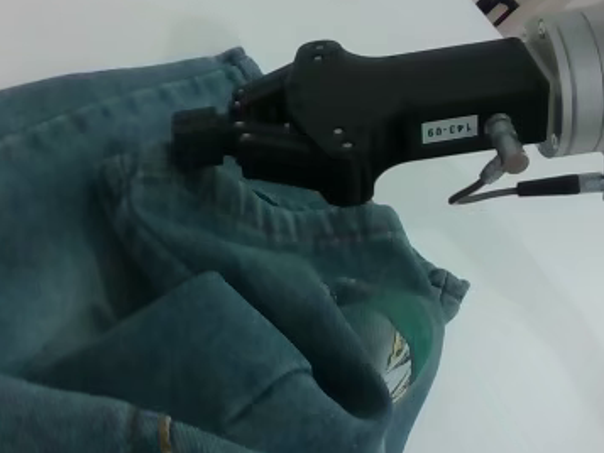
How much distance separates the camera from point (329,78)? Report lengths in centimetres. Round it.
It's roughly 40 cm from the lens.
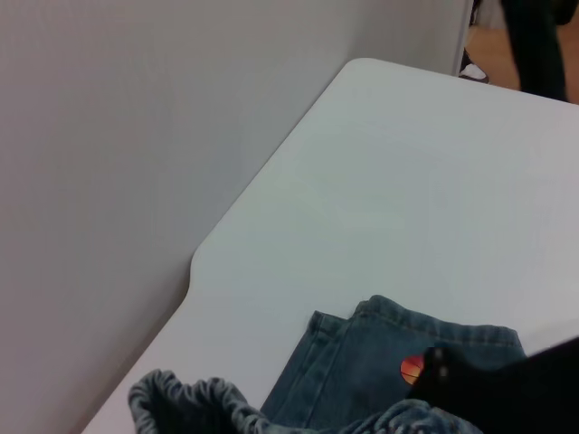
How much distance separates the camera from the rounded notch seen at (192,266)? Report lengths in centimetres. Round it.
It's roughly 52 cm from the lens.
